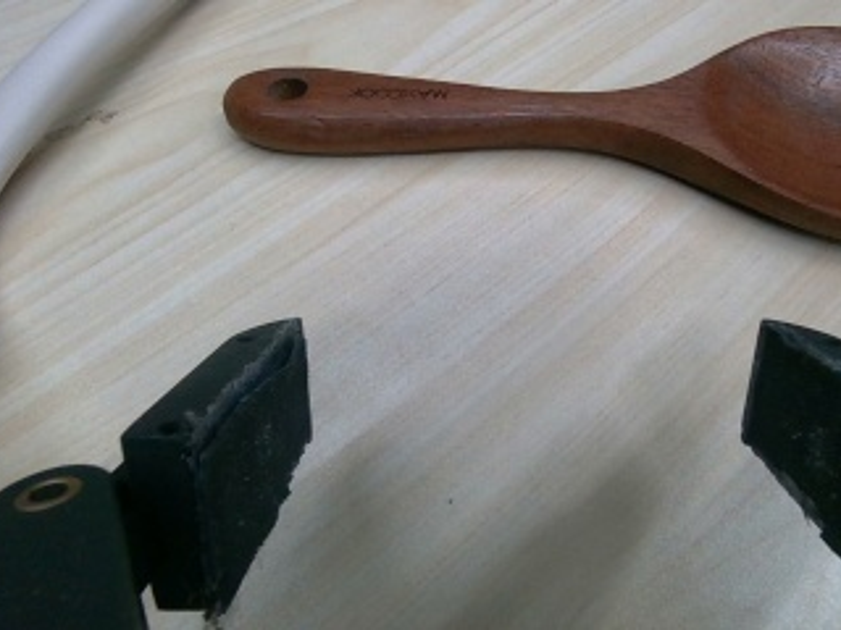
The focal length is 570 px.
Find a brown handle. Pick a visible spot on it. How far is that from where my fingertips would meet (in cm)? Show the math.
Where the fingertips would meet: pixel (527, 353), depth ≈ 11.4 cm
Brown handle: pixel (303, 111), depth ≈ 14.8 cm
Ahead = object depth - fingertip depth = 14.8 - 11.4 = 3.4 cm
Right of the fingertips ≈ -5.5 cm
Down from the fingertips ≈ -6.1 cm
Straight-line distance = √(ahead² + right² + down²) = √(3.4² + (-5.5)² + (-6.1)²) = 8.9 cm
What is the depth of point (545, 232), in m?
0.149
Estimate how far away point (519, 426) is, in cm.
12.6
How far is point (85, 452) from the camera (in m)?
0.119
